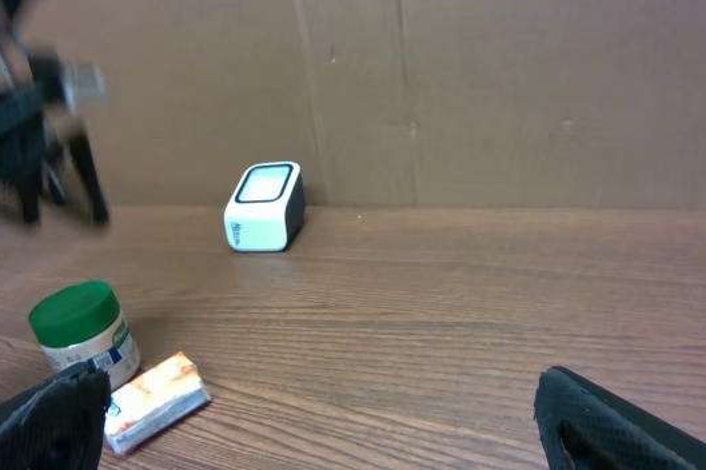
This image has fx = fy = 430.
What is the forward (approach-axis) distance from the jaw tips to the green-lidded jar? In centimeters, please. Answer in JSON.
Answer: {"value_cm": 20.5}
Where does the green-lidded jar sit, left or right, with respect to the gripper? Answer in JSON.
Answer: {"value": "left"}
